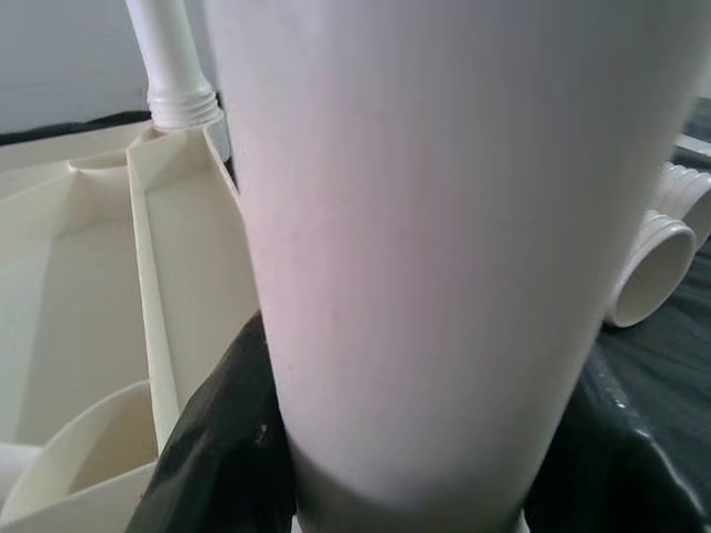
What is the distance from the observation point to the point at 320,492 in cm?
6.1

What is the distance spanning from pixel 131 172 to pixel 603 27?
28.6cm

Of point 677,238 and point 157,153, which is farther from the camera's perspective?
point 157,153

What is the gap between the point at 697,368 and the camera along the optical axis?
174 mm

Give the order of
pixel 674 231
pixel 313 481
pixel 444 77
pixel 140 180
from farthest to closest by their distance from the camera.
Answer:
pixel 140 180 > pixel 674 231 > pixel 313 481 > pixel 444 77

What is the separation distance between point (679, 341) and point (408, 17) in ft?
0.674

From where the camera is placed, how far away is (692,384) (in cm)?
16.9

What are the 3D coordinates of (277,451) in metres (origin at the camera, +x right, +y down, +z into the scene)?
(-0.010, 0.026, 0.060)

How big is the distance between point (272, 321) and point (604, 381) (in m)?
0.045

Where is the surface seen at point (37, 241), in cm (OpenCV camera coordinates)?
(-18.7, -1.0, 26.5)

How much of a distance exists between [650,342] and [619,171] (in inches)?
7.11

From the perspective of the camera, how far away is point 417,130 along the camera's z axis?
4.0 cm

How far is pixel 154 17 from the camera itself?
0.296m

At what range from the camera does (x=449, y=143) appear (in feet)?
0.130

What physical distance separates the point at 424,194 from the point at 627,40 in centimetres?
2.0

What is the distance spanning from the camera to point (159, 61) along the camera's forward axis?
30.8 centimetres

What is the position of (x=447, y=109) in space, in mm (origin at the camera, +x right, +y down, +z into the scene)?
(8, -13, 38)

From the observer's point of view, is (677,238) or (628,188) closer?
(628,188)

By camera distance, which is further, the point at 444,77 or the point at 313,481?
the point at 313,481

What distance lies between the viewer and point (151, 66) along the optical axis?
0.309 meters

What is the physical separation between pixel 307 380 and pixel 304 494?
2.2cm

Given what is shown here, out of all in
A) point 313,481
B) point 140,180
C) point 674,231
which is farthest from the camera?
point 140,180

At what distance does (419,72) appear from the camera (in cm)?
3.7
